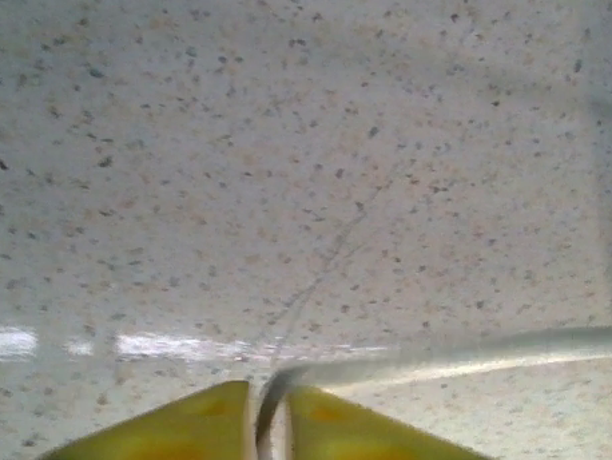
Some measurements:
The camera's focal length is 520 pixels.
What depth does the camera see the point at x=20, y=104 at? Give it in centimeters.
13.8 centimeters

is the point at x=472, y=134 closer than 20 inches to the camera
Yep

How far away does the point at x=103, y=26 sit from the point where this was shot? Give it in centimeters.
14.1 centimeters

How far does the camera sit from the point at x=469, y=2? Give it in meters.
0.187 meters

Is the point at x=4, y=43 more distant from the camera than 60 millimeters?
Yep

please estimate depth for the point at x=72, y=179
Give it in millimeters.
150 millimeters

